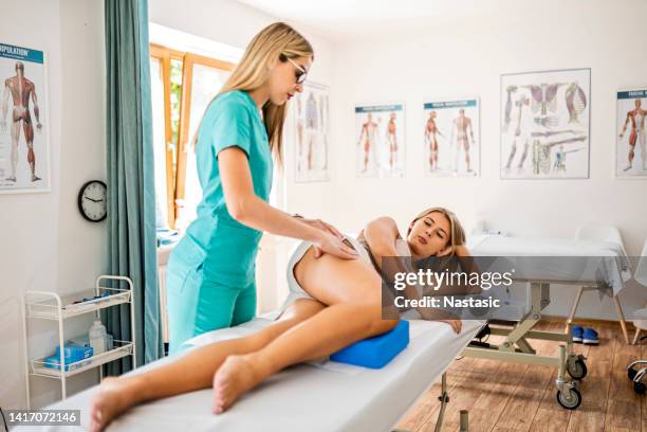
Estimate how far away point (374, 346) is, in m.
1.438
